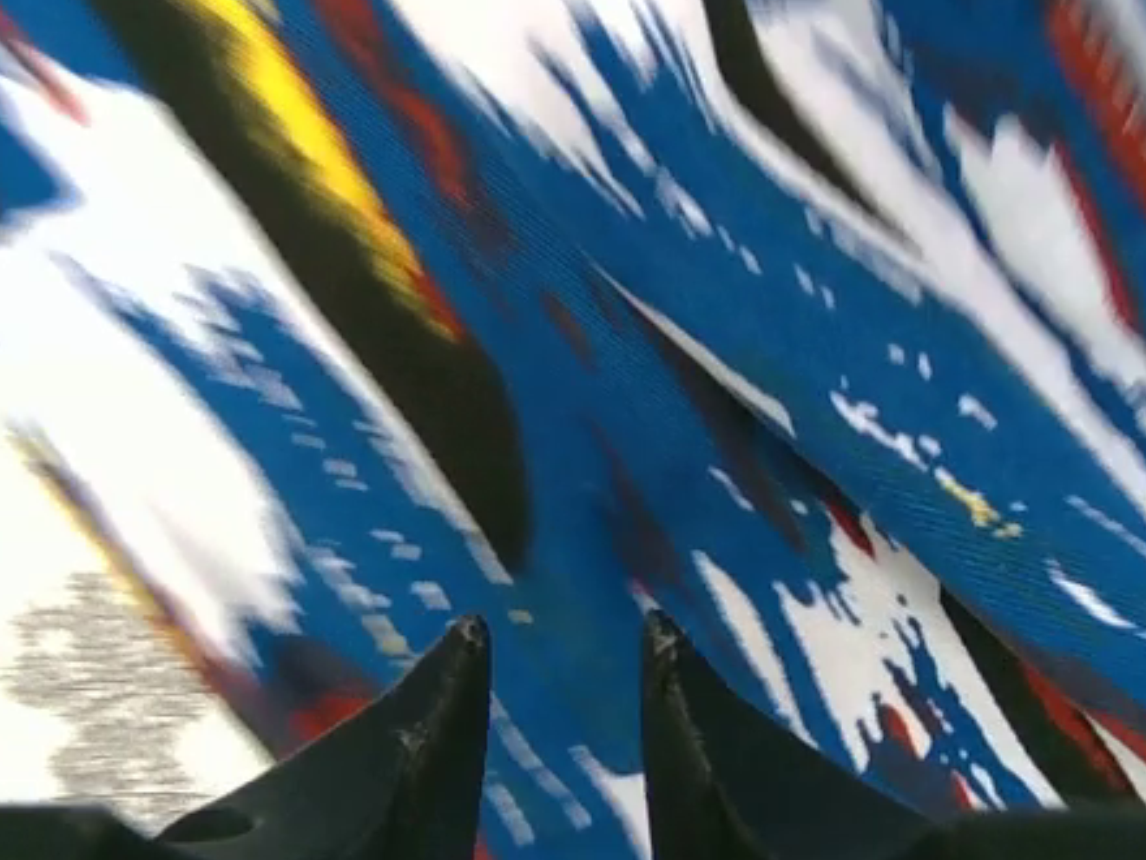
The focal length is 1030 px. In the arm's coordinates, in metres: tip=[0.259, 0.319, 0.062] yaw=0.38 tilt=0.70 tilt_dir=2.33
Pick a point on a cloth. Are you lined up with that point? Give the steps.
Cloth: at (777, 334)
Spot straight below the gripper: (624, 564)
Gap right in the image ≈ 0.025 m
Gap up in the image ≈ 0.041 m
Image right, in the arm's axes = (cos(yaw), sin(yaw)) = (cos(0.38), sin(0.38)) = (0.929, 0.371)
Image up, in the arm's axes = (-sin(yaw), cos(yaw)) = (-0.371, 0.929)
Move = gap right × image right + gap up × image up = 0.025 × (0.929, 0.371) + 0.041 × (-0.371, 0.929) = (0.008, 0.047) m
Goal = tip + move = (0.259, 0.319) + (0.008, 0.047) = (0.267, 0.366) m
Length of the move = √(0.008² + 0.047²) = 0.048 m
Lined up (within 0.02 m)? 0.048 ≥ 0.02, so no
